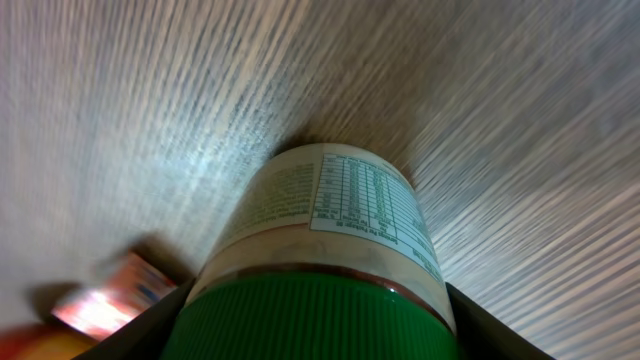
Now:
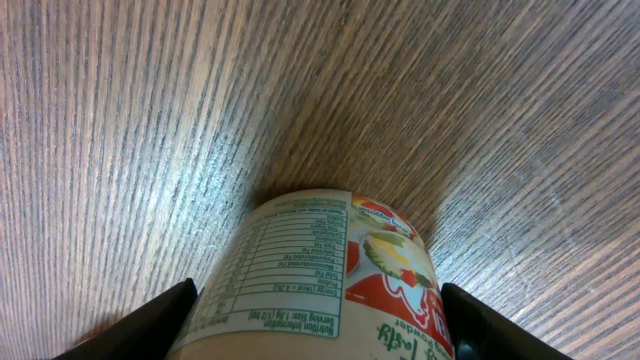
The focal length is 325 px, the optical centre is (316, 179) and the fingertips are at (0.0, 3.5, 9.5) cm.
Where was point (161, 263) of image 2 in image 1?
[211, 177]
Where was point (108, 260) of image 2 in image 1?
[156, 174]
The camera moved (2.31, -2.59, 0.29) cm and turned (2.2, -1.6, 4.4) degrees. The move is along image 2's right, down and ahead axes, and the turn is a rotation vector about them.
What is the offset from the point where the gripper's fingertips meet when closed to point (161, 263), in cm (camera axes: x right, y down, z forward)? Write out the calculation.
In image 1: (211, 177)
Lens distortion: small
Corrected for the turn = (211, 177) rotated by (-2.2, 1.6, -4.4) degrees = (221, 197)
Disparity in y = 197 - 263 = -66 px
Pixels from centre = 197 - 179 = 18 px
Depth = (focal length · move down - pixels from centre · move ahead) / disparity = (325 · (-2.59) - 18 · 0.29) / (-66) = (-841.75 - 5.22) / (-66) = -846.97 / (-66) = 12.8 cm
Right of the camera = (x - centre x) · depth / focal length = (161 - 316) · 12.8 / 325 = -6.1 cm
Down from the camera = (y - centre y) · depth / focal length = (263 - 179) · 12.8 / 325 = 3.3 cm
Offset = (right, down, depth) - fingertips = (-6.1, 3.3, 12.8) - (0.0, 3.5, 9.5) = (-6.1, -0.2, 3.3) cm
Would the fingertips close on that exact spot? no
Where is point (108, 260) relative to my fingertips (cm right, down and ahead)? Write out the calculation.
In image 1: (156, 174)
Lens distortion: small
Corrected for the turn = (156, 174) rotated by (-2.2, 1.6, -4.4) degrees = (168, 198)
Disparity in y = 198 - 260 = -62 px
Pixels from centre = 198 - 179 = 19 px
Depth = (focal length · move down - pixels from centre · move ahead) / disparity = (325 · (-2.59) - 19 · 0.29) / (-62) = (-841.75 - 5.51) / (-62) = -847.26 / (-62) = 13.7 cm
Right of the camera ≈ -8.9 cm
Down from the camera ≈ 3.5 cm
Offset = (right, down, depth) - fingertips = (-8.9, 3.5, 13.7) - (0.0, 3.5, 9.5) = (-8.9, 0.0, 4.2) cm
Would the fingertips close on that exact spot? no
